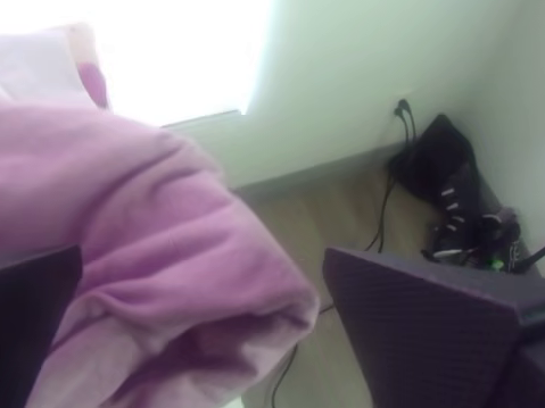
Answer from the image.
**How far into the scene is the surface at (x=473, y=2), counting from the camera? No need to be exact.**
~88 cm.

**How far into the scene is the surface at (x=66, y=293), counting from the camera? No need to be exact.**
~9 cm.

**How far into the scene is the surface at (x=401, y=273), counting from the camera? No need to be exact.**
~8 cm.

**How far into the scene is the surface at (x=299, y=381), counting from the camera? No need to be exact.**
~112 cm.

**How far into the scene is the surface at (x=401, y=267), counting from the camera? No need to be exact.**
~8 cm.

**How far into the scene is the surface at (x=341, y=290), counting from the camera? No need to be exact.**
~10 cm.

